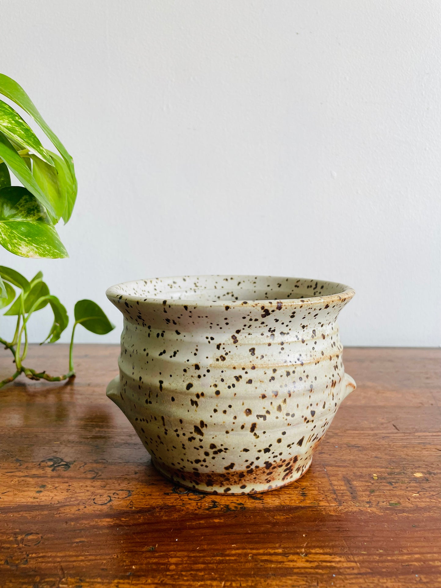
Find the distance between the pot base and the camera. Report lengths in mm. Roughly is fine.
427
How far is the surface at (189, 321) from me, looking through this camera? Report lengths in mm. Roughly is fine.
400
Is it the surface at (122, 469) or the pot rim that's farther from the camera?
surface at (122, 469)
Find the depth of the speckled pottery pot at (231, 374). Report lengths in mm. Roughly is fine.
402
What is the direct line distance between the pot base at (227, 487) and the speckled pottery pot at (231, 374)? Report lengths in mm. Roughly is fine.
79
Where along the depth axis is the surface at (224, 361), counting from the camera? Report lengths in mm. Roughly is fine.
403
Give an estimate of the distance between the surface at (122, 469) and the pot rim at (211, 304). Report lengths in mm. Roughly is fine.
150
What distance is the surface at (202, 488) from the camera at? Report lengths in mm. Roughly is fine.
431
